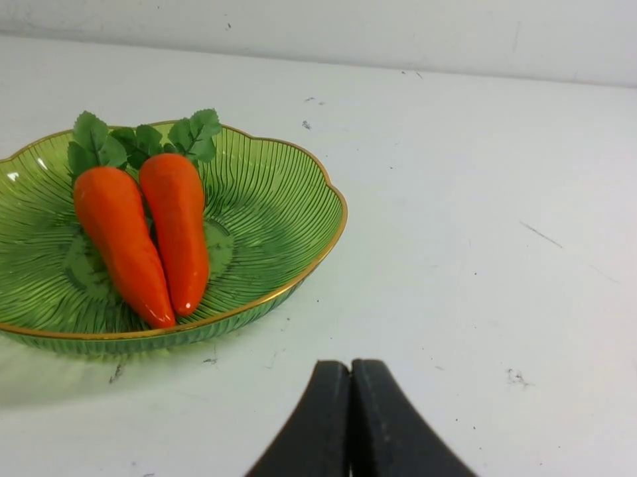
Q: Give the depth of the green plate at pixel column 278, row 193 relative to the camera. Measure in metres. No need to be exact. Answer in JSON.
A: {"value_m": 0.44}
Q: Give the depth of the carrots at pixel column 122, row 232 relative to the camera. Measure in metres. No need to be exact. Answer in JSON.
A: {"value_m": 0.36}
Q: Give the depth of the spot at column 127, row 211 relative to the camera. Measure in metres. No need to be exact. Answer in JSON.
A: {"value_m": 0.37}
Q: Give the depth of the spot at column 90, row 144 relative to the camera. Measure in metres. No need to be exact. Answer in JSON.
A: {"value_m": 0.43}
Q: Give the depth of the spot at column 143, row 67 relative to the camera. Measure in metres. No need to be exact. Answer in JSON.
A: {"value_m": 0.71}
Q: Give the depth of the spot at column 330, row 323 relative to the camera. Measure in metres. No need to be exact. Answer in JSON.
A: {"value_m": 0.35}
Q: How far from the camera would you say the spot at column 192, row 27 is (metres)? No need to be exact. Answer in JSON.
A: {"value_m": 0.76}
